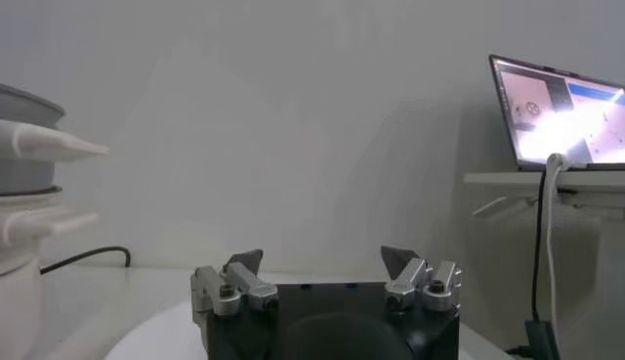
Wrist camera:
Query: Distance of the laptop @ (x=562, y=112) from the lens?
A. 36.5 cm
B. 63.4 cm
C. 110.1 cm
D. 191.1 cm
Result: B
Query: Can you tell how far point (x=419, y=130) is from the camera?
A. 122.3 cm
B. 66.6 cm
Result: B
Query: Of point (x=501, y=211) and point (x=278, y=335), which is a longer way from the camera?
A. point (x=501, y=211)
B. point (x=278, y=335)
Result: A
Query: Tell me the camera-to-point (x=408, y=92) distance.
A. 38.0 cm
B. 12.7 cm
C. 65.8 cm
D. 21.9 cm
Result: C
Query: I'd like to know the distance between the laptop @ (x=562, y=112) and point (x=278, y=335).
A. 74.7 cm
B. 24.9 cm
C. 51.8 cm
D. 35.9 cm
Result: A
